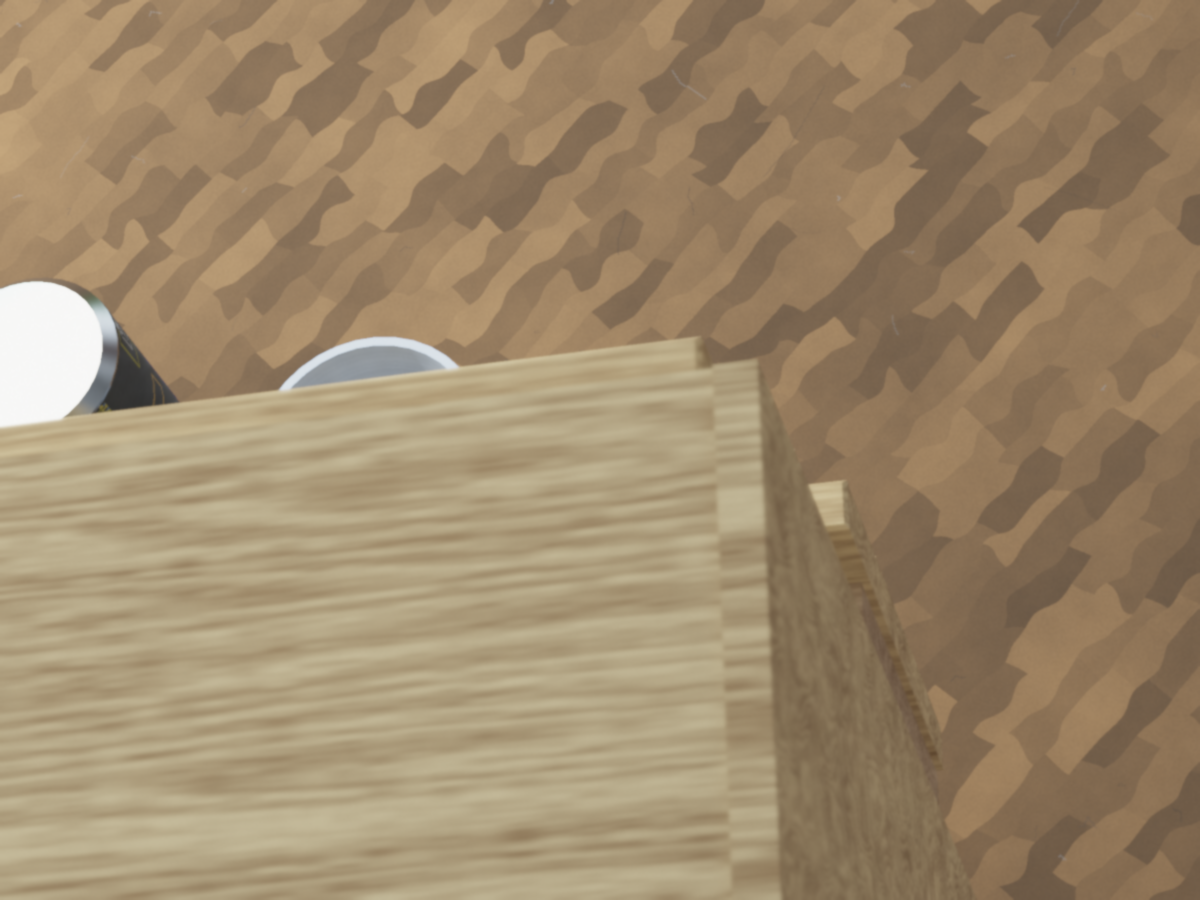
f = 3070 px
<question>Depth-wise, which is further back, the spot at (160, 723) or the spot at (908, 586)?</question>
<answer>spot at (908, 586)</answer>
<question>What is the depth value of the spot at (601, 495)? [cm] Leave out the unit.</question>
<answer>49.4</answer>
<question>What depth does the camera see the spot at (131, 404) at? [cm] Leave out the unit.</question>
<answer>101.8</answer>
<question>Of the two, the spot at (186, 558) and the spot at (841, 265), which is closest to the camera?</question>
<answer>spot at (186, 558)</answer>
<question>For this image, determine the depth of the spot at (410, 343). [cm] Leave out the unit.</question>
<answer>102.0</answer>
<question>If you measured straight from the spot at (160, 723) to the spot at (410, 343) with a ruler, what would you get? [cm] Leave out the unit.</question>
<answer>53.1</answer>
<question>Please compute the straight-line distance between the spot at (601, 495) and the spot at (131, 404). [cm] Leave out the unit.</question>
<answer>54.7</answer>
